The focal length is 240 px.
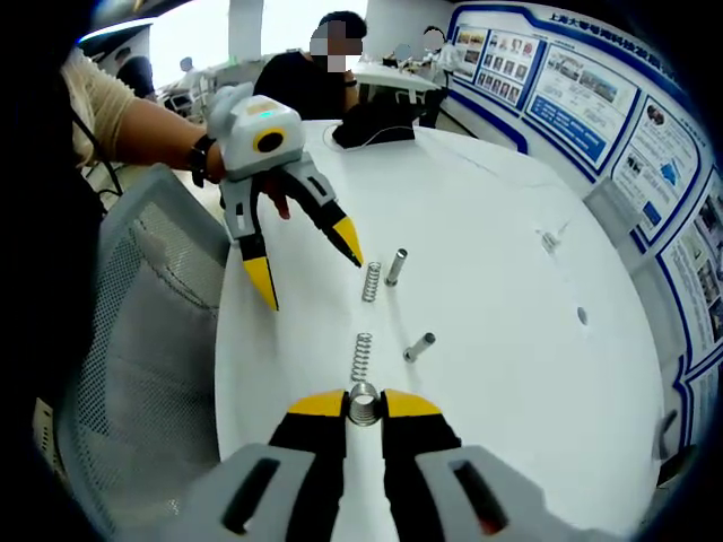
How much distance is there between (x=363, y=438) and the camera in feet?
0.640

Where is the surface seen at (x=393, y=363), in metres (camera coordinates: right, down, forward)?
(0.030, 0.090, 0.243)

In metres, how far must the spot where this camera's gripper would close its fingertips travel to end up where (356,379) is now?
0.111

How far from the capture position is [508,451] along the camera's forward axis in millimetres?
189

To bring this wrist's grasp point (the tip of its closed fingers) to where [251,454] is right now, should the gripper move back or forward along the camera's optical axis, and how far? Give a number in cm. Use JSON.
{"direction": "back", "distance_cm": 7.9}

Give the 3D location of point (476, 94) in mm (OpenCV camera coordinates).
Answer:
(1573, -2632, 2358)

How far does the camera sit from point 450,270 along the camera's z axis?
1.062 feet

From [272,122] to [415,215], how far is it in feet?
0.927

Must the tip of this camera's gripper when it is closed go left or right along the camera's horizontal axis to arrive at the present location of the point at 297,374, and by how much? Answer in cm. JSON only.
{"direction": "left", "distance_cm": 7.3}

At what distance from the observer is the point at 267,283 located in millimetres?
187

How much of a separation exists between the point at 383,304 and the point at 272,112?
23.1 cm

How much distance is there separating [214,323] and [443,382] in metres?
0.349

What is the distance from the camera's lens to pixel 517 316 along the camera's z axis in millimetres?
296

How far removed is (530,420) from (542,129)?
2738mm

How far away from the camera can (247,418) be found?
18.8 centimetres

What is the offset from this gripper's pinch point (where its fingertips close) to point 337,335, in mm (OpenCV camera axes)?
(-35, 0, 127)

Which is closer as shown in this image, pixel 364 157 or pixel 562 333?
pixel 562 333

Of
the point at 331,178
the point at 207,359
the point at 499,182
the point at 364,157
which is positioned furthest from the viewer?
the point at 499,182

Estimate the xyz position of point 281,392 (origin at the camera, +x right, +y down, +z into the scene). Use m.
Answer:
(-0.084, 0.114, 0.210)

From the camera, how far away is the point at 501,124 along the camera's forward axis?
215.4cm

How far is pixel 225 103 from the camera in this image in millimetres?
125

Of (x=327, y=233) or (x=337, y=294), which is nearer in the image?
(x=327, y=233)

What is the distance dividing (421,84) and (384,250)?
200.2 centimetres

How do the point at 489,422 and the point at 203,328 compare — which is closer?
the point at 489,422

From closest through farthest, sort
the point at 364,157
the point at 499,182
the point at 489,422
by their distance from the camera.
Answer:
the point at 489,422 → the point at 364,157 → the point at 499,182

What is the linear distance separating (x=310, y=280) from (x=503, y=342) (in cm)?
26.4

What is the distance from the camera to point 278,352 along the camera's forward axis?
23.2 cm
